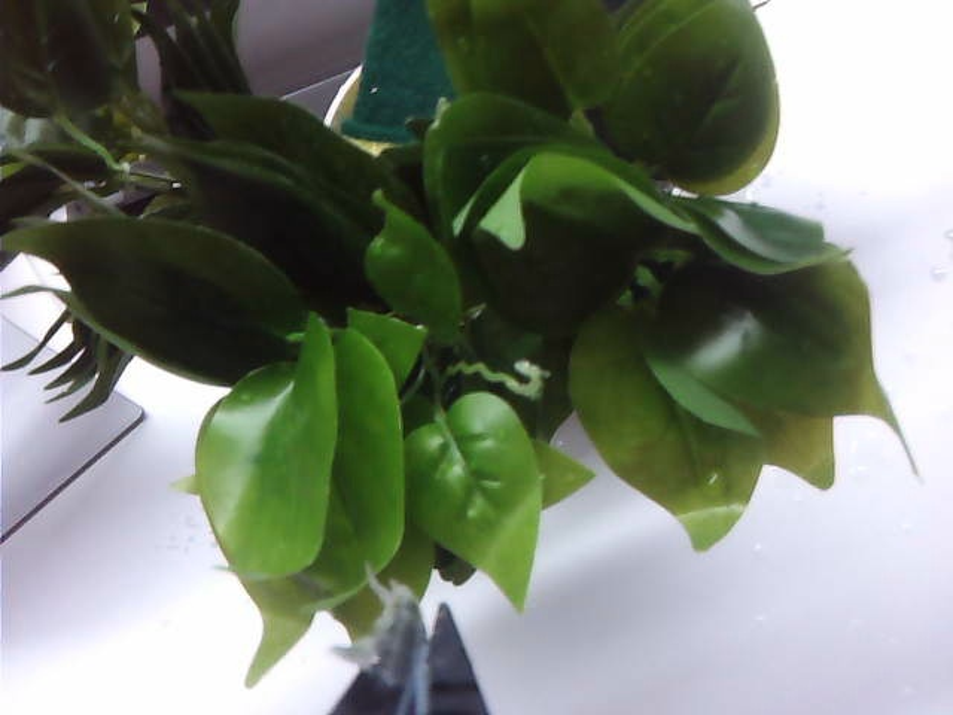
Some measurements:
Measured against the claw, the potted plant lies right.
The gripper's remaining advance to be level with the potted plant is 92 millimeters.
